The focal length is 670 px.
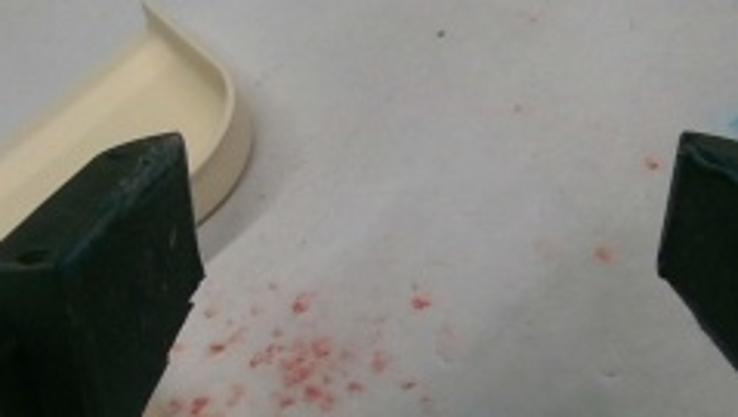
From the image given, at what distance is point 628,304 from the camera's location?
0.152 meters

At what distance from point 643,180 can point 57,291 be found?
0.465ft

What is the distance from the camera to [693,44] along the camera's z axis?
18.7 centimetres

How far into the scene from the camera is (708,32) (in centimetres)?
18.8

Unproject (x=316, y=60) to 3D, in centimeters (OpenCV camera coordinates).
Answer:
(-1.8, -5.1, 23.3)

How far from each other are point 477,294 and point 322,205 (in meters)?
0.055

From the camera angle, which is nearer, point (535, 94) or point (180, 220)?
point (180, 220)

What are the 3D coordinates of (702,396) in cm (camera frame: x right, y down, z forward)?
(7.0, 3.9, 13.6)

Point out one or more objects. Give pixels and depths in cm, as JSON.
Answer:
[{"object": "white paper table cover", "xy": [483, 81], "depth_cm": 20.4}]

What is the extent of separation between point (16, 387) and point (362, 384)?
9.6 cm

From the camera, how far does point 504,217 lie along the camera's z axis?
174 millimetres

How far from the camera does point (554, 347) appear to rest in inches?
5.96

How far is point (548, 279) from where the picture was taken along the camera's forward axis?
16.1 cm

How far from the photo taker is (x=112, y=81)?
256 millimetres

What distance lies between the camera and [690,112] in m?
0.175

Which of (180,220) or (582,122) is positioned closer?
(180,220)

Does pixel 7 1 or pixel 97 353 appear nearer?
pixel 97 353

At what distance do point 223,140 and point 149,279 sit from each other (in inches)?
4.27
